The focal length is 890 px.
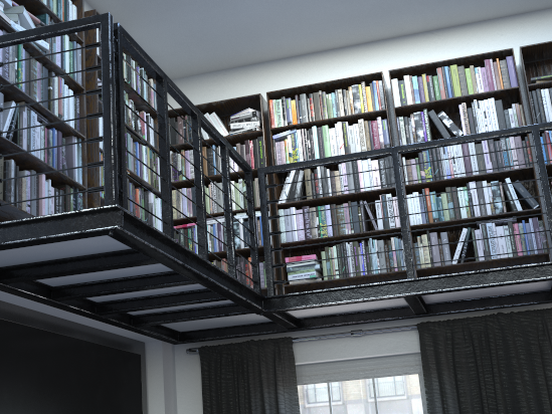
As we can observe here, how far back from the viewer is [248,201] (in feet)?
18.2

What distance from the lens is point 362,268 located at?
6.06 m

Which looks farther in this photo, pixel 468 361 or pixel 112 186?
pixel 468 361

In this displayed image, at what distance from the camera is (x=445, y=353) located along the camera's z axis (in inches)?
234

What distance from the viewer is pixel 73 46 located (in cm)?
481

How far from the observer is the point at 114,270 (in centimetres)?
437

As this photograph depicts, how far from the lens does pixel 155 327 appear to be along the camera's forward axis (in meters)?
6.04

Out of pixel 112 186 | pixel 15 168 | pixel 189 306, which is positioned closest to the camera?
pixel 112 186

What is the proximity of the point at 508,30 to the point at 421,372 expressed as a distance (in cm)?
253

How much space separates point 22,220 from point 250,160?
314 centimetres

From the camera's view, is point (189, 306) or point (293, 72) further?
point (293, 72)

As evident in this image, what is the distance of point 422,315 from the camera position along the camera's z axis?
19.9ft

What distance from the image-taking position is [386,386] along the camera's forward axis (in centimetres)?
622

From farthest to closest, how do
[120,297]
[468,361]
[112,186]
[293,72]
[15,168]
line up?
[293,72] > [468,361] > [120,297] > [15,168] > [112,186]

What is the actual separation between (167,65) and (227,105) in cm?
59

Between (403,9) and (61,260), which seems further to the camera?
(403,9)

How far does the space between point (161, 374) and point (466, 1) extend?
11.0 ft

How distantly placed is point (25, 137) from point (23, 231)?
836mm

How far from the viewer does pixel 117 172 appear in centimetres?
345

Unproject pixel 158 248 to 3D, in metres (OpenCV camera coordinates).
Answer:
(-0.49, 0.17, 3.73)

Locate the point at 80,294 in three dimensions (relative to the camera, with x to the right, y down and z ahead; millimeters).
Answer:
(-1004, 452, 4564)

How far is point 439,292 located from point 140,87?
2306mm

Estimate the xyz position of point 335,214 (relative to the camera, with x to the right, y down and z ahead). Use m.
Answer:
(0.41, 0.05, 6.19)
